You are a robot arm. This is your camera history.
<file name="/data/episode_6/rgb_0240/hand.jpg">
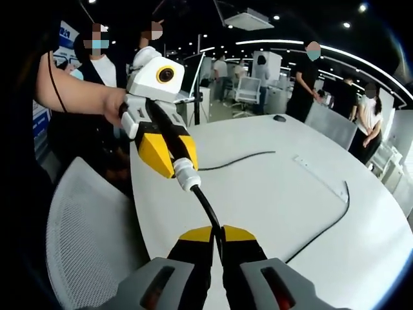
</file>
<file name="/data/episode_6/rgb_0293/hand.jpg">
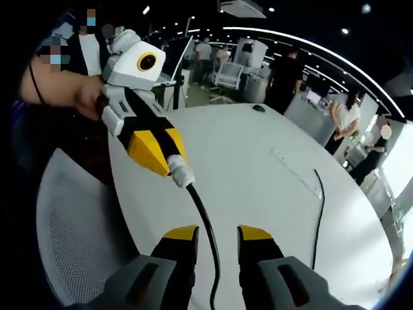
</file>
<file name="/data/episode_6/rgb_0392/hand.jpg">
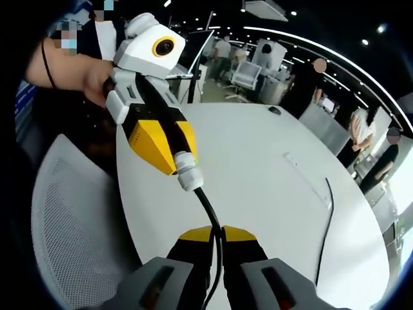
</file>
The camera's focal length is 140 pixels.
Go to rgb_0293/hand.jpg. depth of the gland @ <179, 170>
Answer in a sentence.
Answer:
I'd estimate 121 millimetres.
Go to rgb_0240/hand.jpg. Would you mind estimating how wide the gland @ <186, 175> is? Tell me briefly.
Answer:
Close to 18 millimetres.
